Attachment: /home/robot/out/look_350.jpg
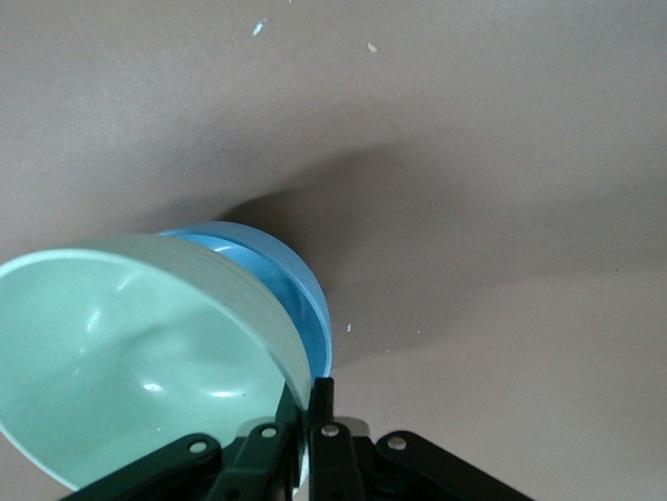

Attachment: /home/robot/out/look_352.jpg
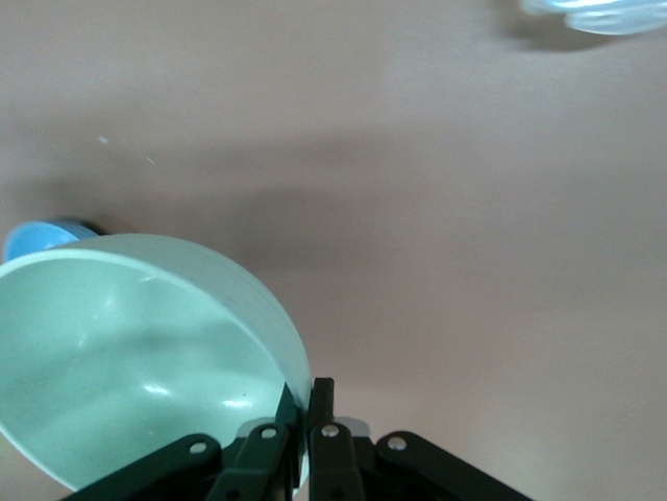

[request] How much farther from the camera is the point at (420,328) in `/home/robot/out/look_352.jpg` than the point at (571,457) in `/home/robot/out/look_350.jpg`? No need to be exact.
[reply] 6 in
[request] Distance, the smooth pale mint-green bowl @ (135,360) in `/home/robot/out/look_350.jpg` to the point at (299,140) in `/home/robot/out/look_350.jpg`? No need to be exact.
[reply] 6 in
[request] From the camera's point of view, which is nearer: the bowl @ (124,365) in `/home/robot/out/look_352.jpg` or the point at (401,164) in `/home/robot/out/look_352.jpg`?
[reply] The bowl @ (124,365) in `/home/robot/out/look_352.jpg`
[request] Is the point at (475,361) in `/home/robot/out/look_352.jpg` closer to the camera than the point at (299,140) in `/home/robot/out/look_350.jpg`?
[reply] No
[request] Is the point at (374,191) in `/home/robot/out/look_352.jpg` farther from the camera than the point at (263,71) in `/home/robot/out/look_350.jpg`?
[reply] Yes
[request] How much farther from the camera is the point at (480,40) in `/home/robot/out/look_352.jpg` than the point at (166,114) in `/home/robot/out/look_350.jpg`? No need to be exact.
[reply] 4 in
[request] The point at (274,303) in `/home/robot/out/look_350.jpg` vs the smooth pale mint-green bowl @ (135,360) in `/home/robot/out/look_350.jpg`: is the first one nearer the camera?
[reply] Yes
